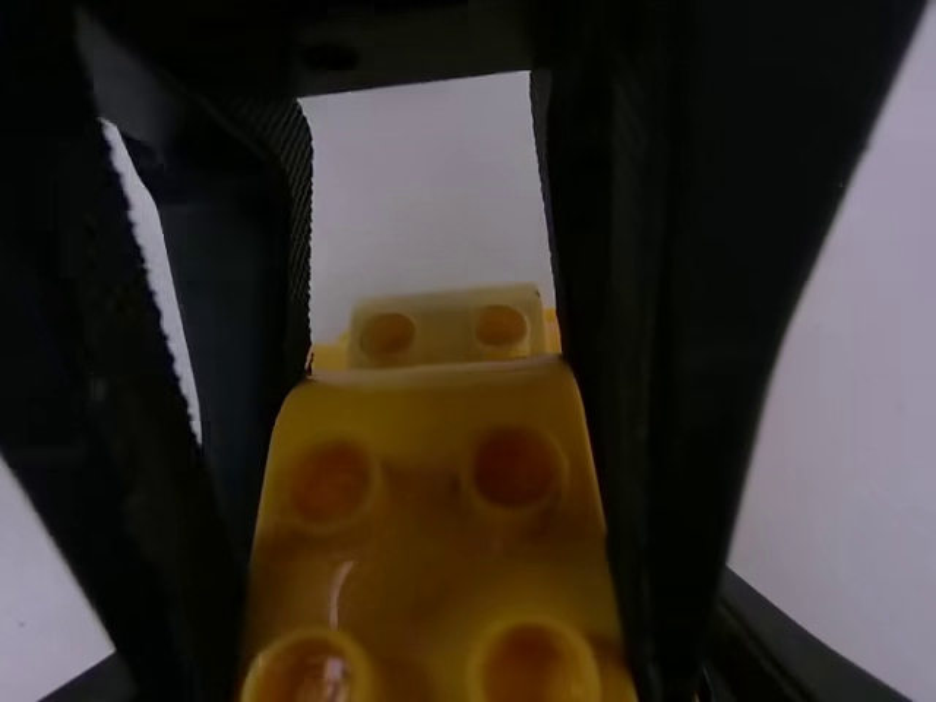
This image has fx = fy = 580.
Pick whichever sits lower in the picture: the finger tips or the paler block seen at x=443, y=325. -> the finger tips
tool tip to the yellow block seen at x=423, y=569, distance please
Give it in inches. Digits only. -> 1.7
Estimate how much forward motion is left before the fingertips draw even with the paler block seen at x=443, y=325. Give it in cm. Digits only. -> 0.8
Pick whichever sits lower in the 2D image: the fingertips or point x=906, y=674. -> point x=906, y=674
